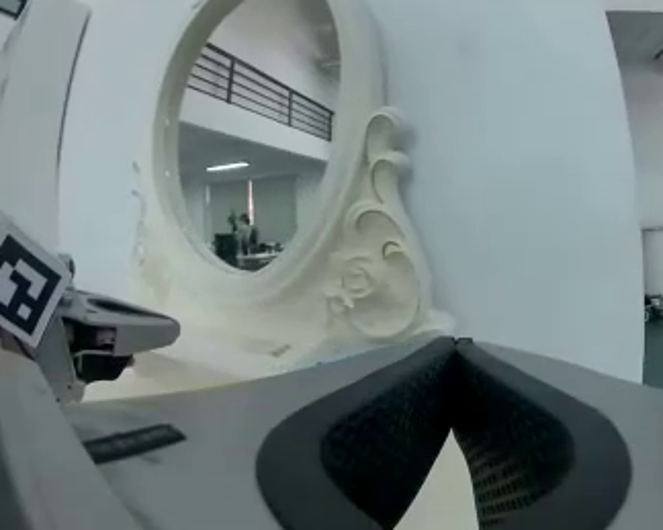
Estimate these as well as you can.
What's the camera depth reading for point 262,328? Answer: 54.0 cm
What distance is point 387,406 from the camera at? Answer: 8.8 cm
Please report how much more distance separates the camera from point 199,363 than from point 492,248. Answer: 7.2 cm
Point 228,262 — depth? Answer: 62.9 cm
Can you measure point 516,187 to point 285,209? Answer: 37.9 cm
